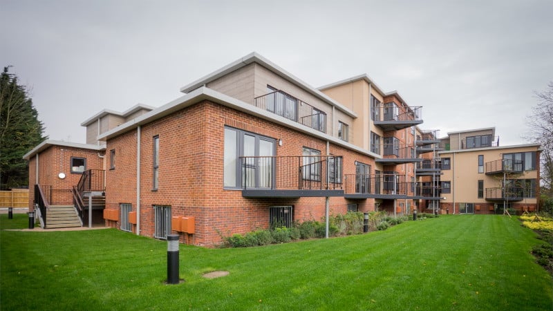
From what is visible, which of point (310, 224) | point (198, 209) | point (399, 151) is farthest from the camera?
point (399, 151)

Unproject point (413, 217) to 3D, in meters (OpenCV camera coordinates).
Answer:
(9.98, 4.50, 21.80)

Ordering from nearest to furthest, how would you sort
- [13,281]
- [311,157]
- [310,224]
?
[13,281]
[310,224]
[311,157]

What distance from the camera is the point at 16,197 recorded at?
2930 centimetres

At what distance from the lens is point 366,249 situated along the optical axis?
8.45m

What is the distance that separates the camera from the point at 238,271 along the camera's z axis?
6.01 m

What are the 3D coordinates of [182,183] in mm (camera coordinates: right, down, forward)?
(-3014, 901, 9641)

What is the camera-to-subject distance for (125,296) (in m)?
4.60

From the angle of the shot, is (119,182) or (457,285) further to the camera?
(119,182)

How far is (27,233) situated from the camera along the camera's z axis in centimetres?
1075

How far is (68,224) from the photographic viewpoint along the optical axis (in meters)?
13.8

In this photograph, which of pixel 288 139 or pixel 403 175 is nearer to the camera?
pixel 288 139

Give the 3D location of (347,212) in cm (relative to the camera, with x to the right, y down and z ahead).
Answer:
(392, 316, 1658)

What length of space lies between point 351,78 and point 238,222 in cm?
1685

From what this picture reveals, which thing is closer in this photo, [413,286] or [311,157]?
[413,286]

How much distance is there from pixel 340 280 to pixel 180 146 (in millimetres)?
6634

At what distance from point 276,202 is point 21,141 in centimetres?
2367

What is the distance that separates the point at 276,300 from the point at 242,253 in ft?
10.6

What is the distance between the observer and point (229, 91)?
1588 cm

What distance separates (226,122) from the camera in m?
9.52

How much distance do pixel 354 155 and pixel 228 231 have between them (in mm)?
11860

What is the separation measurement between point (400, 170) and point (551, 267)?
22.1 m

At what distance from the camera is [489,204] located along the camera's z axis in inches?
1332
